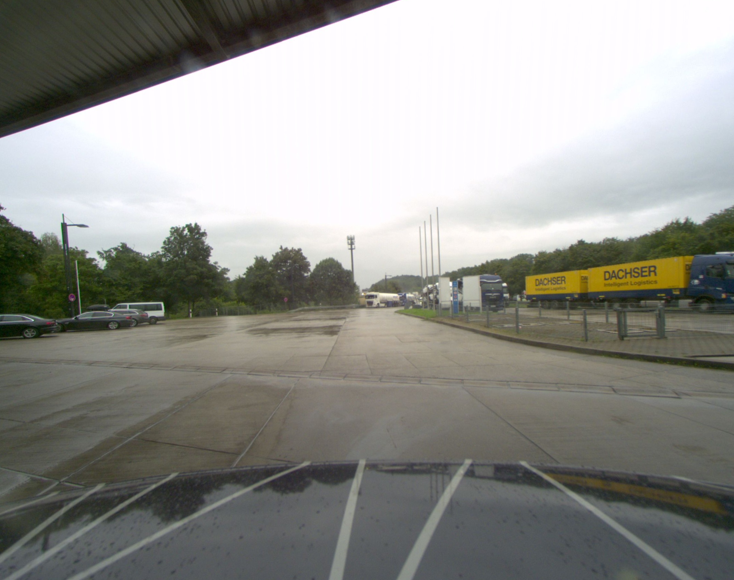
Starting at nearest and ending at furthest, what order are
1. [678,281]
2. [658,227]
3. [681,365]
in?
1. [681,365]
2. [678,281]
3. [658,227]

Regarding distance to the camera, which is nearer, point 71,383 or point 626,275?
point 71,383

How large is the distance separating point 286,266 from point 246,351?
162 feet

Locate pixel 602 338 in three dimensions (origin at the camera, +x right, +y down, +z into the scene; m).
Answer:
(7.52, 1.56, 10.06)

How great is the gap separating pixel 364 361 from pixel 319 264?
2335 inches

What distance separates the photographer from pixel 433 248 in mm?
31837

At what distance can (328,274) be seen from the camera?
64.1 metres

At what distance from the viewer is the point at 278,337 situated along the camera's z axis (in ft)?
48.7

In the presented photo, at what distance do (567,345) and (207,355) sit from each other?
36.5ft

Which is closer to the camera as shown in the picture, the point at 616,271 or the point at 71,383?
the point at 71,383

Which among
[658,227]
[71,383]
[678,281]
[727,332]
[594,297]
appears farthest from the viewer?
[658,227]

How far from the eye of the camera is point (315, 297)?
61111 mm

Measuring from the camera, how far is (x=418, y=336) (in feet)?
45.5

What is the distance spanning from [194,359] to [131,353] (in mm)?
3390

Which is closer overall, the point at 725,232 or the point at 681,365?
the point at 681,365

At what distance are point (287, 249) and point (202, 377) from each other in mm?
56915

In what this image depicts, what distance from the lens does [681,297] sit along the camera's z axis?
22880mm

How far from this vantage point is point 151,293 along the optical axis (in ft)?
135

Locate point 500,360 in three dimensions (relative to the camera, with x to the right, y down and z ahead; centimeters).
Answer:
(346, 184, 810)

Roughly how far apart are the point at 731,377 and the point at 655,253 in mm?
44985

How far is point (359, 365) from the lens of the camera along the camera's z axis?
311 inches

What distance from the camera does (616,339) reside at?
973 cm

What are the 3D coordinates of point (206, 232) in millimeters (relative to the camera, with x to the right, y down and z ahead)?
(-23104, -8232, 44873)
